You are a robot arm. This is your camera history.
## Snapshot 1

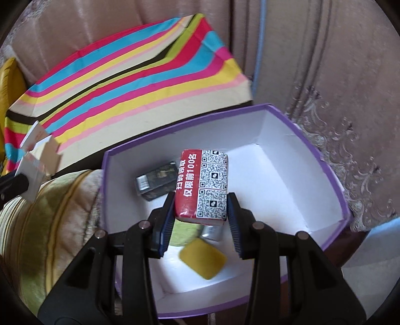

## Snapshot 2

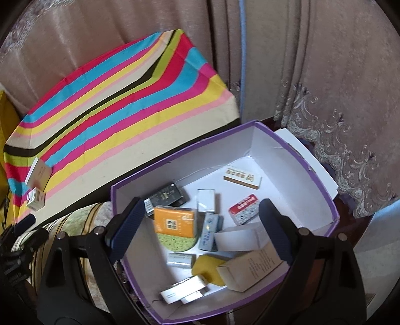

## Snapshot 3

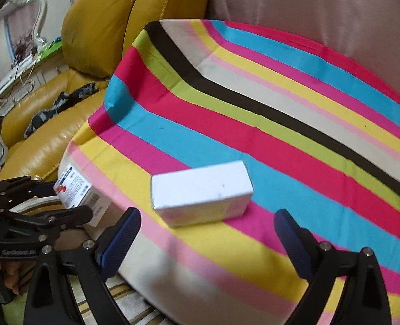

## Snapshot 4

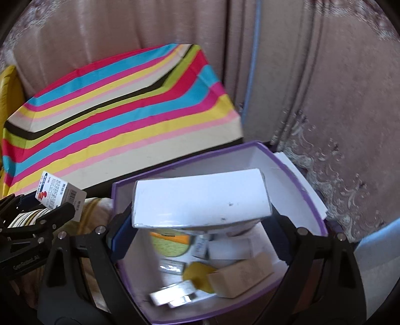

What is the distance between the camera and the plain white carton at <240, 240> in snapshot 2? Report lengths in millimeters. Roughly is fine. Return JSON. {"value_mm": 201}
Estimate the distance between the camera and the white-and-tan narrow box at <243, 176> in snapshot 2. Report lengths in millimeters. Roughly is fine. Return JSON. {"value_mm": 319}
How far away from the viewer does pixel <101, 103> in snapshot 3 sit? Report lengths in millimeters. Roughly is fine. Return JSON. {"value_mm": 325}
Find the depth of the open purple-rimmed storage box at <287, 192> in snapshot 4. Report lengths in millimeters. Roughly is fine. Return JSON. {"value_mm": 266}
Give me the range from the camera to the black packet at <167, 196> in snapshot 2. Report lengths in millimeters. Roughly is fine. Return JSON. {"value_mm": 289}
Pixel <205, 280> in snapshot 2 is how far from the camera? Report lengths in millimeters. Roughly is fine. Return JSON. {"value_mm": 191}
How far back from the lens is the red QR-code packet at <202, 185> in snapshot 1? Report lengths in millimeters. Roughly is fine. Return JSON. {"value_mm": 111}
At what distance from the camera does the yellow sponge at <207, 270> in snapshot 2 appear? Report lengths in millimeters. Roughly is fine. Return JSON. {"value_mm": 210}
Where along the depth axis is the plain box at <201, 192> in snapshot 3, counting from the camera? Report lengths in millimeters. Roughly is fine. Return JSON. {"value_mm": 140}
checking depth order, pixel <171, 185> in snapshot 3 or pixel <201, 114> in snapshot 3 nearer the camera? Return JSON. {"value": "pixel <171, 185> in snapshot 3"}
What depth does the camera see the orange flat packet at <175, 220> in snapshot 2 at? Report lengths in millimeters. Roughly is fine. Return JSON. {"value_mm": 244}
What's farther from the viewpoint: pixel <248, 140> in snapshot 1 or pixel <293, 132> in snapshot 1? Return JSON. {"value": "pixel <248, 140> in snapshot 1"}
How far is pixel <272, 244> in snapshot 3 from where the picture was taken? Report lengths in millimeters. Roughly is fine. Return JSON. {"value_mm": 165}
